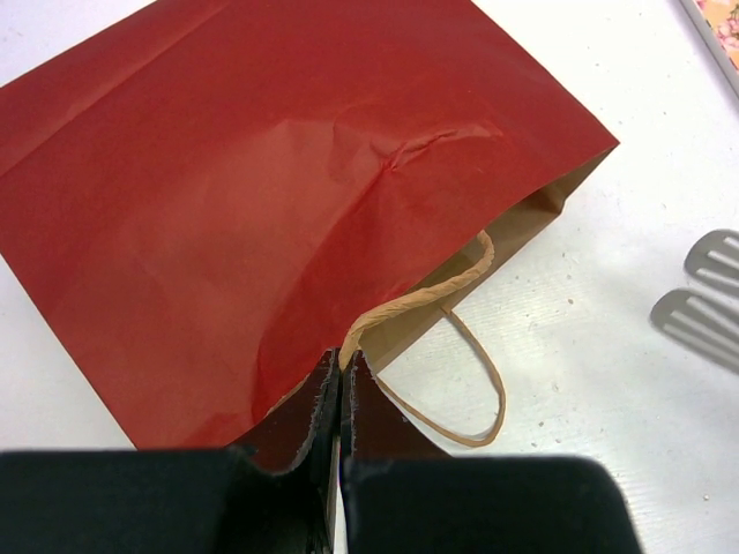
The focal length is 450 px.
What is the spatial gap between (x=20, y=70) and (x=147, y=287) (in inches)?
13.12

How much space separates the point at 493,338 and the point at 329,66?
8.64 inches

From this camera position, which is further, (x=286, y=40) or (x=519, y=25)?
(x=519, y=25)

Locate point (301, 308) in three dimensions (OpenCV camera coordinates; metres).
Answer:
(-0.034, 0.013, 0.206)

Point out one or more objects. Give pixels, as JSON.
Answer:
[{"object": "tan handle", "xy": [422, 298]}]

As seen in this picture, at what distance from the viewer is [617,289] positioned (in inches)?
13.91

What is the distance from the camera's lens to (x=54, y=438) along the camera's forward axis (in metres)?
0.32

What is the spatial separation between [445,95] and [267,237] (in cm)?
11.5

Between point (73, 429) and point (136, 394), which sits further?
point (73, 429)

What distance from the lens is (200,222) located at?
9.06 inches

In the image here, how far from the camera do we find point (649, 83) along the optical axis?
0.41m

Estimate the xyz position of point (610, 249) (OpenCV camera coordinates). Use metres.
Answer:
(0.189, -0.025, 0.363)

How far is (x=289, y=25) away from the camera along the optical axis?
0.26 meters

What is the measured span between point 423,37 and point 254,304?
0.17 meters

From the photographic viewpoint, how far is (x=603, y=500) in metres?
0.03

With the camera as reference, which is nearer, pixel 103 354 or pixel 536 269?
pixel 103 354

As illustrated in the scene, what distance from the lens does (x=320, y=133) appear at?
22.7 centimetres

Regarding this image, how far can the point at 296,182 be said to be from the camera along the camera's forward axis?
0.22 meters
